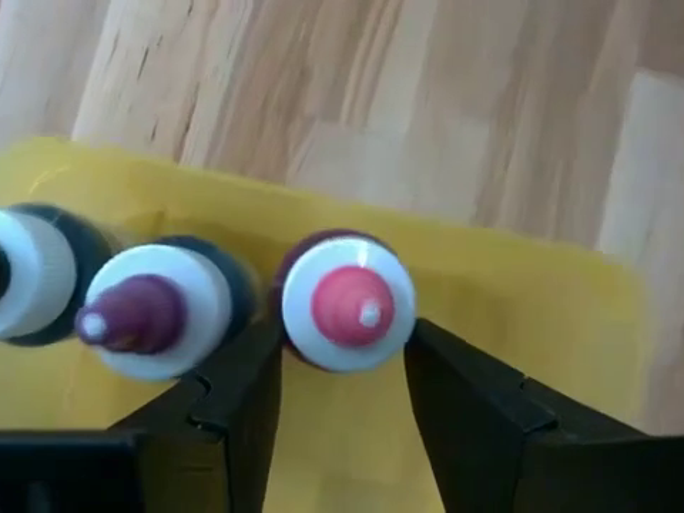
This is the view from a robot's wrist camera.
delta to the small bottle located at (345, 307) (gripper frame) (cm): 0.4 to the left / 1.9 up / 2.0 back
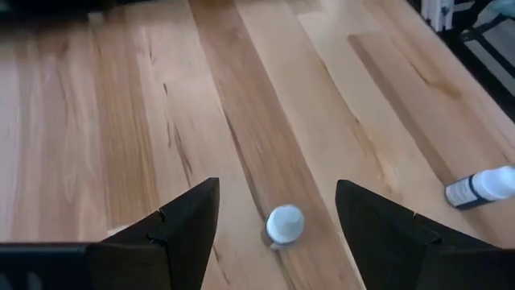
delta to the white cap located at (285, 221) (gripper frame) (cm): 0.2 to the right / 1.8 down / 0.5 forward
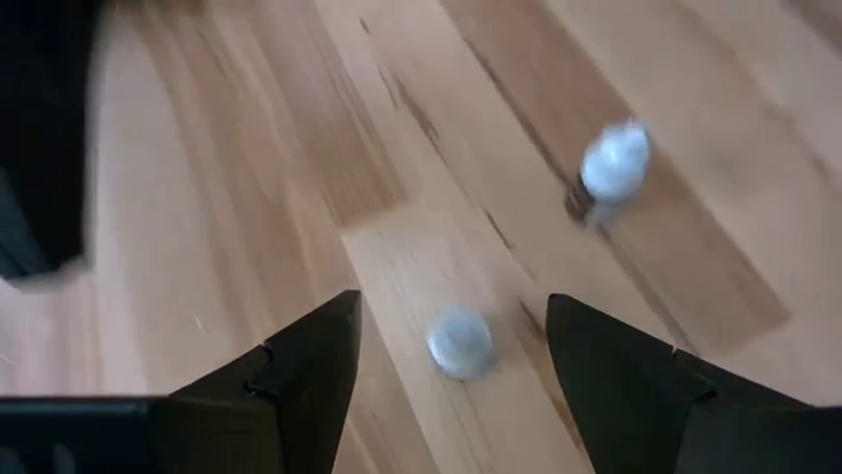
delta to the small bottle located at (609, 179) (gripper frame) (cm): 4.8 to the right / 2.8 up / 3.5 forward
